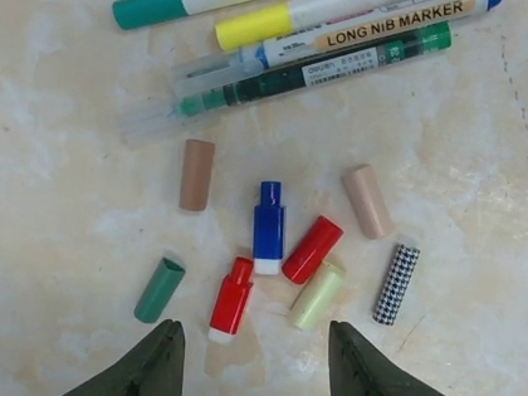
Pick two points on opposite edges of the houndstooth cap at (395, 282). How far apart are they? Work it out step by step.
Physical size ~ 3.6 cm
Opposite edges: (381, 323), (409, 245)
Size in pixels = sqrt((409 - 381)**2 + (323 - 245)**2) = 83 px
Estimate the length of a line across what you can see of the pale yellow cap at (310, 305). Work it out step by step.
Physical size ~ 3.3 cm
Opposite edges: (296, 327), (338, 265)
Size in pixels = sqrt((338 - 296)**2 + (327 - 265)**2) = 75 px
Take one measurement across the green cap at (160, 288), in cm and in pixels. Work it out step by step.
Physical size ~ 3.3 cm
Opposite edges: (142, 322), (175, 261)
Size in pixels = sqrt((175 - 142)**2 + (322 - 261)**2) = 69 px
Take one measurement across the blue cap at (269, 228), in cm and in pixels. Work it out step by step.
Physical size ~ 4.0 cm
Opposite edges: (269, 181), (269, 274)
Size in pixels = 274 - 181 = 93 px
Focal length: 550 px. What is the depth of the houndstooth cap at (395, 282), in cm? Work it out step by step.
Distance = focal length * physical size / size in pixels = 550 * 3.6 / 83 = 23.9 cm
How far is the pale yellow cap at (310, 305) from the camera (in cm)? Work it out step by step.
Distance = focal length * physical size / size in pixels = 550 * 3.3 / 75 = 24.2 cm
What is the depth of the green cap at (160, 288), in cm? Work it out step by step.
Distance = focal length * physical size / size in pixels = 550 * 3.3 / 69 = 26.3 cm
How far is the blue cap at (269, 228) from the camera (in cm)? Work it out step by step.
Distance = focal length * physical size / size in pixels = 550 * 4.0 / 93 = 23.7 cm
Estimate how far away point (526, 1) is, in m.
0.21
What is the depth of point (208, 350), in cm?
26.2
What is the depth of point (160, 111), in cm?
23.7
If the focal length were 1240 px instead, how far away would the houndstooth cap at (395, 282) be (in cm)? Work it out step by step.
Distance = focal length * physical size / size in pixels = 1240 * 3.6 / 83 = 53.8 cm
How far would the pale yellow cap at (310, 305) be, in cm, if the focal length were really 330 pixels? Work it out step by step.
Distance = focal length * physical size / size in pixels = 330 * 3.3 / 75 = 14.5 cm
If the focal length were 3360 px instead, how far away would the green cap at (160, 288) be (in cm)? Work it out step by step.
Distance = focal length * physical size / size in pixels = 3360 * 3.3 / 69 = 160.7 cm
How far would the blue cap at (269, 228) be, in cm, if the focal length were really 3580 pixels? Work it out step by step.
Distance = focal length * physical size / size in pixels = 3580 * 4.0 / 93 = 154.0 cm
